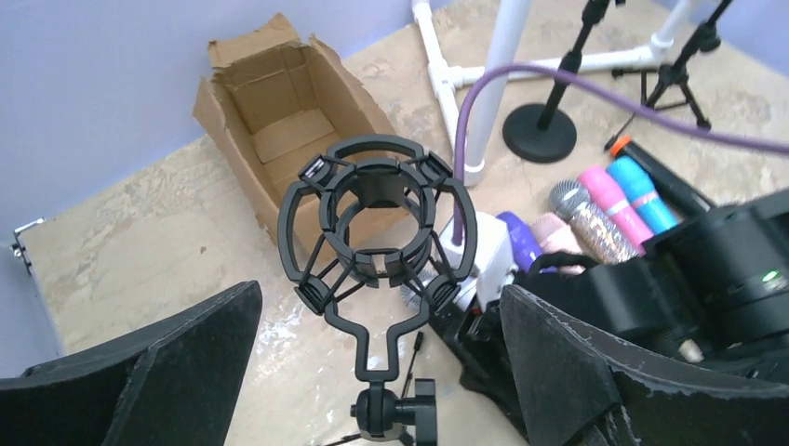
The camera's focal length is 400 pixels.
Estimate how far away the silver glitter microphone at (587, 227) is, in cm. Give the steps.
True size ≈ 4.4 cm
Endpoints: (579, 236), (604, 213)
Size in pixels = √((604 - 579)² + (236 - 213)²) = 34 px
Distance = focal length · true size / size in pixels = 400 · 4.4 / 34 = 51.8 cm
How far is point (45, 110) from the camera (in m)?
0.488
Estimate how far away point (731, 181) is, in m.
0.578
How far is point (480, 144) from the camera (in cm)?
49.8
